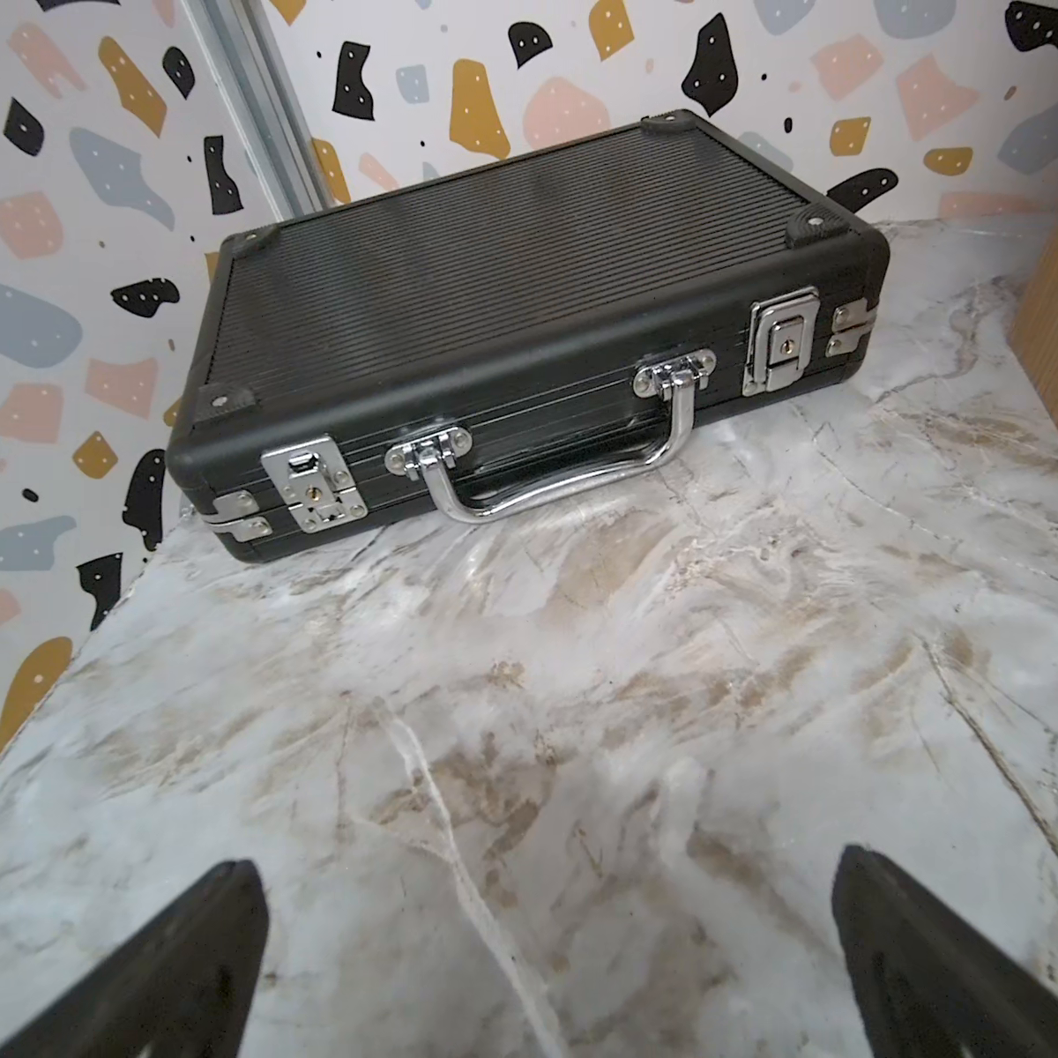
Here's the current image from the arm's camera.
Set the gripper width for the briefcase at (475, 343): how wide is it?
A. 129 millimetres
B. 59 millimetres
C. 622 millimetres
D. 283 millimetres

D.

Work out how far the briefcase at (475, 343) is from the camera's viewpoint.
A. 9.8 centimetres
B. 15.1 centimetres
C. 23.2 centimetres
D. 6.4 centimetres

C.

